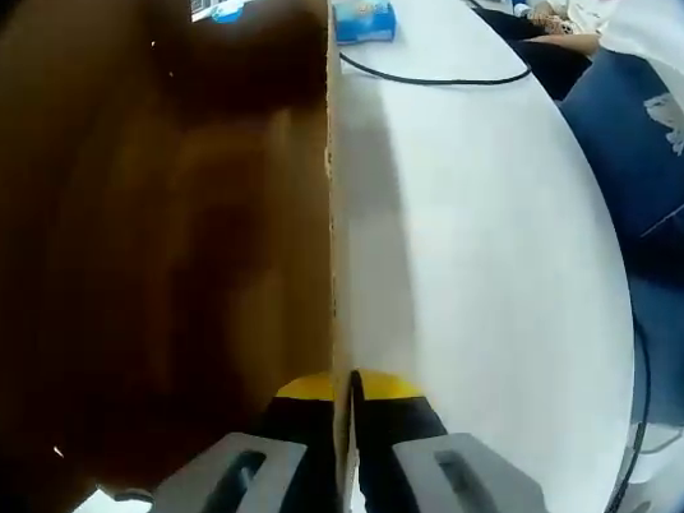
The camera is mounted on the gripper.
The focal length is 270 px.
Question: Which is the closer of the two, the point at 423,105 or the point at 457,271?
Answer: the point at 457,271

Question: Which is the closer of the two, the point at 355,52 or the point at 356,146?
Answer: the point at 356,146

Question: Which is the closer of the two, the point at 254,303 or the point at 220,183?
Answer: the point at 254,303

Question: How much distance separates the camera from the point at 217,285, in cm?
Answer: roughly 15.2 centimetres

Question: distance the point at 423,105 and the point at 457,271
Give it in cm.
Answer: roughly 13.2 centimetres

